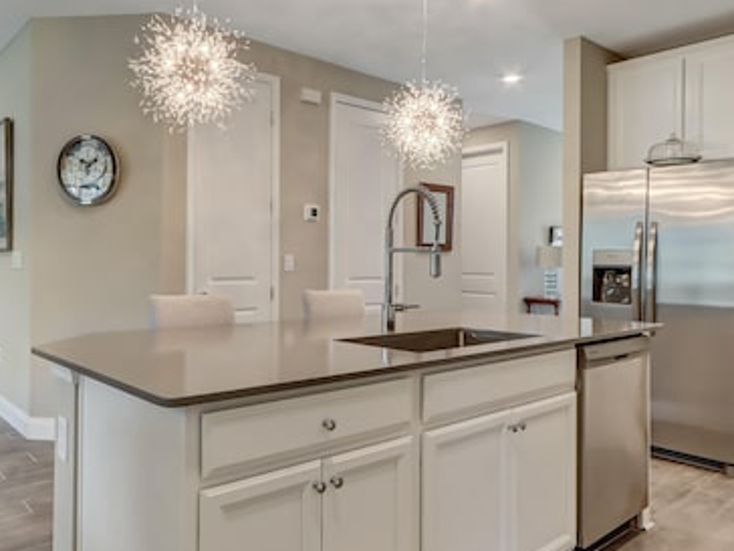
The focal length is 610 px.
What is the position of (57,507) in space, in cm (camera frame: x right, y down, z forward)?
(-91, 68, 176)

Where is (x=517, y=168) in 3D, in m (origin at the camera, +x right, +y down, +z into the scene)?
(1.79, -1.30, 7.37)

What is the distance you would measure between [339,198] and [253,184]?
84cm

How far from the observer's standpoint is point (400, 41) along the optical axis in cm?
436

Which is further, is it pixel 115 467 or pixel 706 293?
pixel 706 293

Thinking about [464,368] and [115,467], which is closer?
[115,467]

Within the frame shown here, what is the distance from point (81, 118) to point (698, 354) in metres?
4.11

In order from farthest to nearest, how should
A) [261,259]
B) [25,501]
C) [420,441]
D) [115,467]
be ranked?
[261,259] > [25,501] > [420,441] > [115,467]

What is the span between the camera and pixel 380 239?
5.26m

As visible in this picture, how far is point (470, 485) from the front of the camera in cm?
192

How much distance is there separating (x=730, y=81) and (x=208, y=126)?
11.2 feet

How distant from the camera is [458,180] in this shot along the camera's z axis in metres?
5.98

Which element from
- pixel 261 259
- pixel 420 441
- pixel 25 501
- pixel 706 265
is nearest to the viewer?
pixel 420 441

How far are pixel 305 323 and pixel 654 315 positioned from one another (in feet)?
7.78

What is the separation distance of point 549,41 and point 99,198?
3317mm

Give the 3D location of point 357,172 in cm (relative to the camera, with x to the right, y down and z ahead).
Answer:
(-9, -87, 505)

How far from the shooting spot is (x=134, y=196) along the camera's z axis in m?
3.87

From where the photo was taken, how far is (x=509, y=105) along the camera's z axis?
6.37 meters

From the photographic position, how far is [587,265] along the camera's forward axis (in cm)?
425

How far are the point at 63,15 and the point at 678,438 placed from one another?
15.4 ft

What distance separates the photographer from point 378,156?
5190 mm

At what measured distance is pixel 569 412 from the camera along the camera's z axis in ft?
7.69

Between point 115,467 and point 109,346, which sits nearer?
point 115,467
